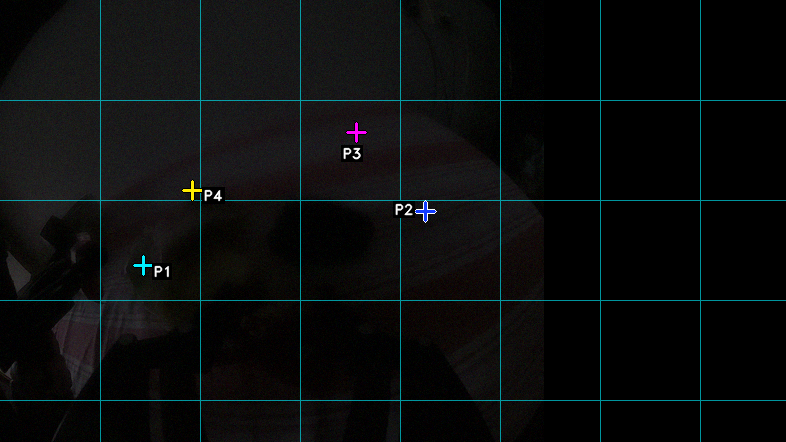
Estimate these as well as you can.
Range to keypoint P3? About 26.9 cm.
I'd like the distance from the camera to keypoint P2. The depth is 14.4 cm.
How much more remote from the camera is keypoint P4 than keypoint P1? Keypoint P4 sits 12.2 cm further back.
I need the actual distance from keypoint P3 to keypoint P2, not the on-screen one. Straight line: 18.3 cm.
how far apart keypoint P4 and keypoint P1 15.0 cm or so.
